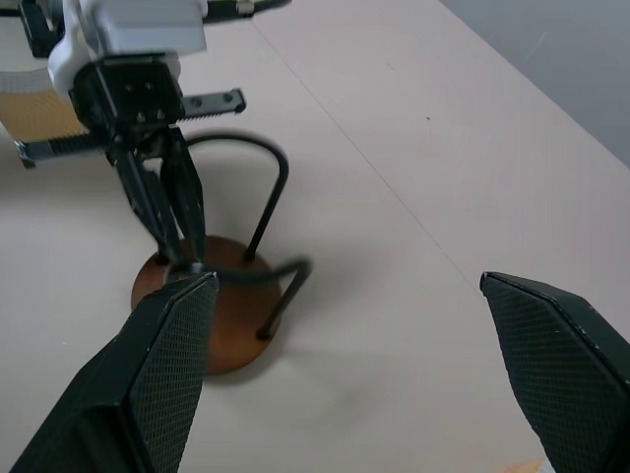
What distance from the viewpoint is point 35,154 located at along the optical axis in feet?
0.578

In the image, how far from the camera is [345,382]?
276 mm

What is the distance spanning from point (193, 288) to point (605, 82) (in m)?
0.699

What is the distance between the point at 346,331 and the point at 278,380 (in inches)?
2.48

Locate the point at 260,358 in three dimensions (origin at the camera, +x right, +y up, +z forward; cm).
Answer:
(-3.5, -8.5, 27.1)

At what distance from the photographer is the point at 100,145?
0.185 m

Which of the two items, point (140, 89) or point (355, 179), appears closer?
point (140, 89)

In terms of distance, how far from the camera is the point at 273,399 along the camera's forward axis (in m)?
0.260

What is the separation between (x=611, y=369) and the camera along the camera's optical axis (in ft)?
0.202

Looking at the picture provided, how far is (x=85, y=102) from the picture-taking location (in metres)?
0.177

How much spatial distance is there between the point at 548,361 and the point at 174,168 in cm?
17.4

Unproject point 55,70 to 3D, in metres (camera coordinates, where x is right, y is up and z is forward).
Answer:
(-0.114, 0.075, 0.173)

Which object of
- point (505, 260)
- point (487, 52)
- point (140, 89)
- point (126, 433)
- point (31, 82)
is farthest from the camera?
point (487, 52)

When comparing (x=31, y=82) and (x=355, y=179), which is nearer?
(x=31, y=82)

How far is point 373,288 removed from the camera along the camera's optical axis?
1.059 feet

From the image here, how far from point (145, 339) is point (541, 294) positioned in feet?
0.253

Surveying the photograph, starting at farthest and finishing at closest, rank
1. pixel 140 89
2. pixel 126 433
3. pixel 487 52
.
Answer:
pixel 487 52
pixel 140 89
pixel 126 433

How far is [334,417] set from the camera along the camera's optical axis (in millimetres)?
263

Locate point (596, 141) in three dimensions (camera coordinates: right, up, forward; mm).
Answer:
(408, 136, 548)

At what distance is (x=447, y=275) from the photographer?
352 mm

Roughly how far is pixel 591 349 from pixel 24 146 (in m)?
0.217

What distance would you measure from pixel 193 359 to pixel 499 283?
0.244ft

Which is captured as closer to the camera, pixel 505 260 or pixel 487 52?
pixel 505 260
